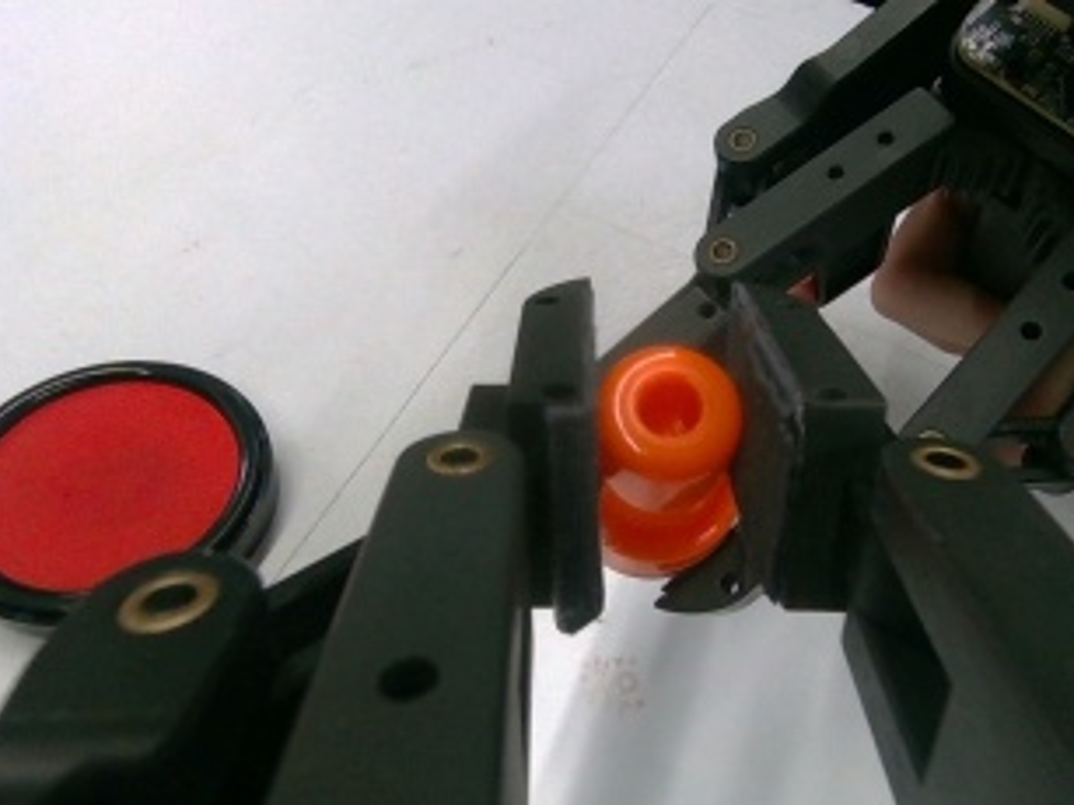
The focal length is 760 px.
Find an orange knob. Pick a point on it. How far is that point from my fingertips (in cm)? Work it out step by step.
Where the fingertips would meet: pixel (642, 387), depth ≈ 10.8 cm
Orange knob: pixel (666, 393), depth ≈ 10.2 cm
Forward = object depth - fingertip depth = 10.2 - 10.8 = -0.6 cm
Right of the fingertips ≈ 0.3 cm
Down from the fingertips ≈ 0.1 cm
Distance = sqrt(forward^2 + right^2 + down^2) = sqrt((-0.6)^2 + 0.3^2 + 0.1^2) = 0.7 cm
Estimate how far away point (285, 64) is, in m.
0.293
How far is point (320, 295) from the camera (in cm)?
23.0
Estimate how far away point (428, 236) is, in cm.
25.3
